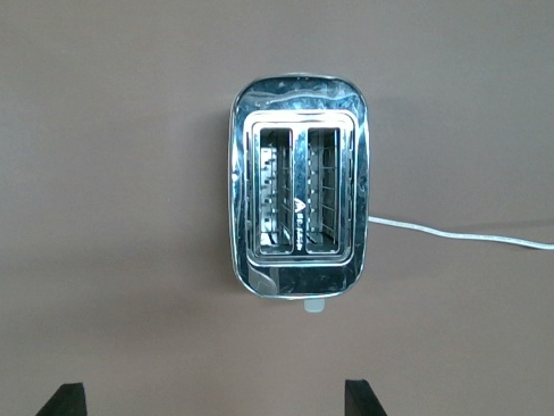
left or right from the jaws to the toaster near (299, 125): Right
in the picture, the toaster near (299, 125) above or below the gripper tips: Above
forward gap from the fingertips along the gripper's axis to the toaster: 328 millimeters
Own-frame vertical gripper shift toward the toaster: Up
